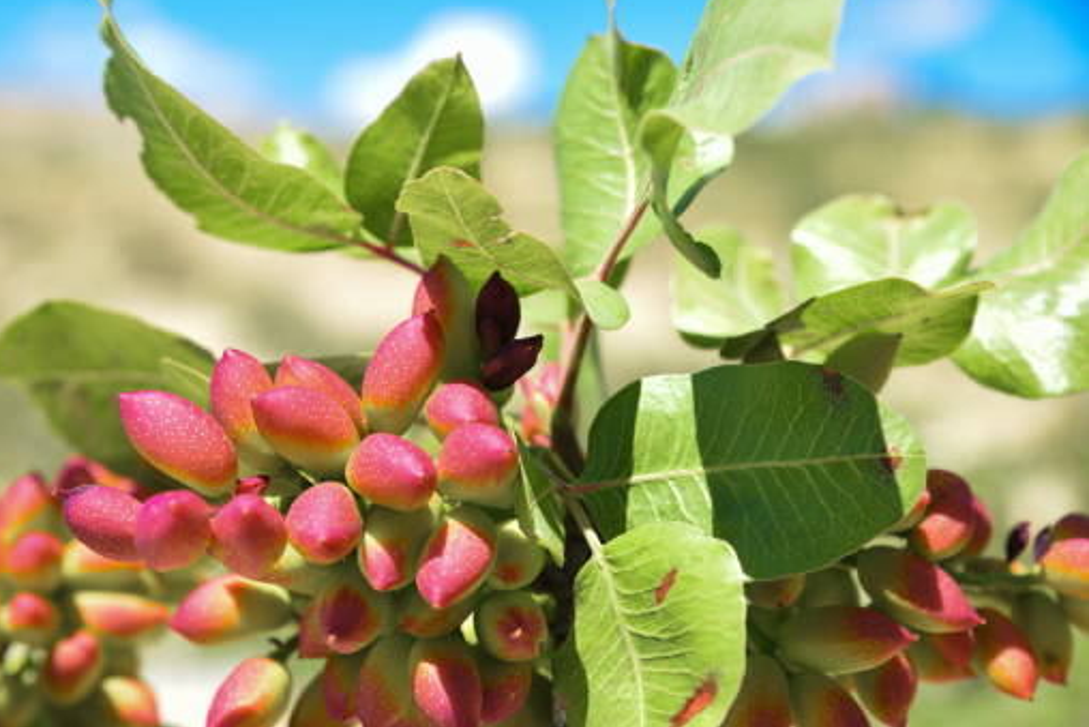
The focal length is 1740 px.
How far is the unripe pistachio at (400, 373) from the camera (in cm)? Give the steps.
Edge pixels: (431, 313), (373, 429)
Real size ≈ 2.2 cm
Apparent size = √((431 - 373)² + (429 - 313)²) = 130 px
Depth = focal length × real size / apparent size = 1740 × 2.2 / 130 = 29.4 cm
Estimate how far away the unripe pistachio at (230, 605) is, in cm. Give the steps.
Edge pixels: (169, 623), (288, 595)
Real size ≈ 2.3 cm
Apparent size = √((288 - 169)² + (623 - 595)²) = 122 px
Depth = focal length × real size / apparent size = 1740 × 2.3 / 122 = 32.8 cm
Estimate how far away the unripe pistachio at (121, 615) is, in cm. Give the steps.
Edge pixels: (75, 607), (168, 616)
Real size ≈ 2.0 cm
Apparent size = √((168 - 75)² + (616 - 607)²) = 93 px
Depth = focal length × real size / apparent size = 1740 × 2.0 / 93 = 37.4 cm
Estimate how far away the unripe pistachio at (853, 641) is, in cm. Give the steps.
Edge pixels: (780, 651), (908, 630)
Real size ≈ 2.2 cm
Apparent size = √((908 - 780)² + (651 - 630)²) = 130 px
Depth = focal length × real size / apparent size = 1740 × 2.2 / 130 = 29.4 cm
